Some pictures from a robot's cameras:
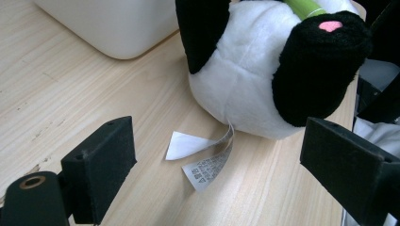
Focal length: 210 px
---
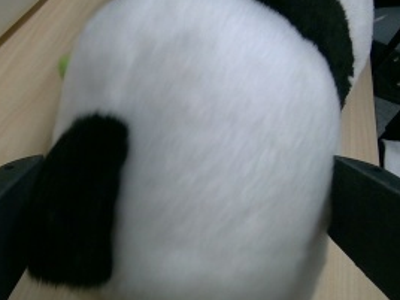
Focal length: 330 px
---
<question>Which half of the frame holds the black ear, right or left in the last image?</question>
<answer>left</answer>
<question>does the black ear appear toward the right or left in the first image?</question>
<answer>right</answer>
